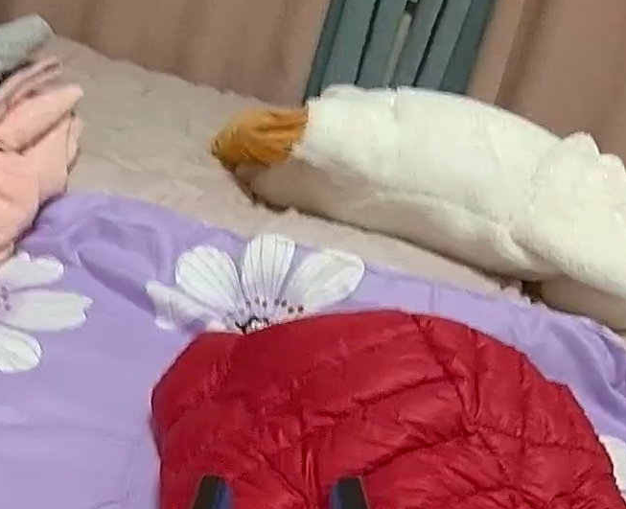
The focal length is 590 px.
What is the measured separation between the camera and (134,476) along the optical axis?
35.2 cm

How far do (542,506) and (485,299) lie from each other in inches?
14.66

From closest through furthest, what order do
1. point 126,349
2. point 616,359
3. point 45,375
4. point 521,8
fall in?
1. point 45,375
2. point 126,349
3. point 616,359
4. point 521,8

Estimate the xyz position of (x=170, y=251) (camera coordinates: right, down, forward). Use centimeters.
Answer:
(-14.3, -0.5, 58.9)

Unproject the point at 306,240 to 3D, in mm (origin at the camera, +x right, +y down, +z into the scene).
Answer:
(-7, -15, 631)

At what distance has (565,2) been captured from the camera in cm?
117.2

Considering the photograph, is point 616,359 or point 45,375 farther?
point 616,359

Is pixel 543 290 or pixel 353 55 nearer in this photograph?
pixel 543 290

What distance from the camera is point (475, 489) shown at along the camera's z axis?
252 millimetres

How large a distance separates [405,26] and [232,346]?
1074 millimetres

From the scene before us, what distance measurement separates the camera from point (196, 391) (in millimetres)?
350

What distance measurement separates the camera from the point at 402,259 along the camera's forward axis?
64.9 cm

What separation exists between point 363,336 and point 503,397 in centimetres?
8.5

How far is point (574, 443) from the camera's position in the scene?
0.288 meters

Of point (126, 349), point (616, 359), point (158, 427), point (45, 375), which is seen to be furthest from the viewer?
point (616, 359)

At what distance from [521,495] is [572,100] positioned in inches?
47.65

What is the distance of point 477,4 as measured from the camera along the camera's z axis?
1.204 m

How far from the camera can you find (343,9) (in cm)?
122.2

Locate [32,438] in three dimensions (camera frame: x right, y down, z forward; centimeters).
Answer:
(-18.9, 11.8, 35.3)

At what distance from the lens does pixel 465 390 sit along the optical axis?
0.971 ft

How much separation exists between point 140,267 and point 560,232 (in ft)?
1.491

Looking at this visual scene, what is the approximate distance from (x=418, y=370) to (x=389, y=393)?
0.021m

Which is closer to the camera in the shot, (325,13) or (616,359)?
(616,359)
